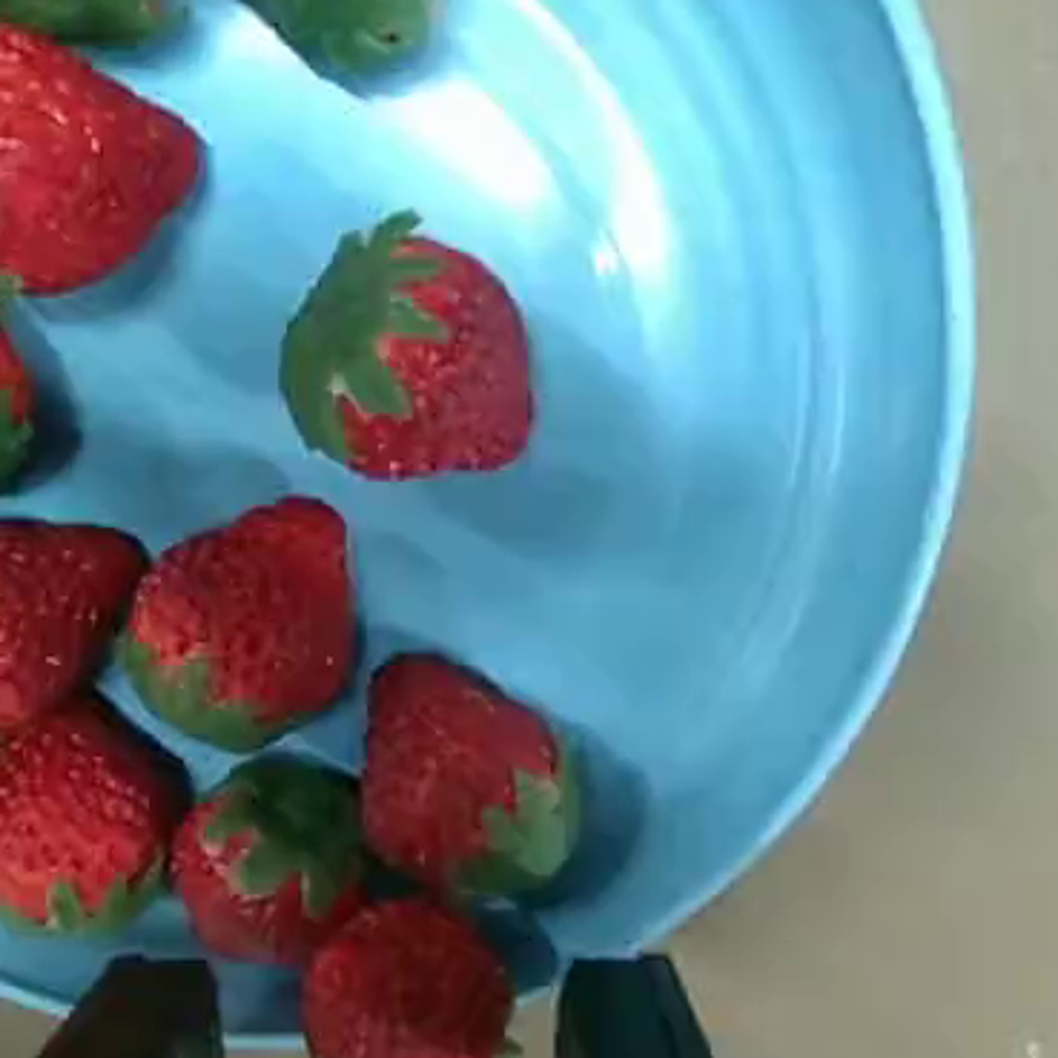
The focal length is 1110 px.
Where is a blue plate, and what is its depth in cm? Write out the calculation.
Location: (692, 147)
Endpoints: (38, 471), (956, 471)
Span in pixels = 956 − 38 = 918 px
Actual span ≈ 13.0 cm
Distance = focal length × actual span ÷ span in pixels = 1110 × 13.0 ÷ 918 = 15.7 cm
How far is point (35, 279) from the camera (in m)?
0.134
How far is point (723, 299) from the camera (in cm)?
15.1
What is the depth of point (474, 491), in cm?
16.7
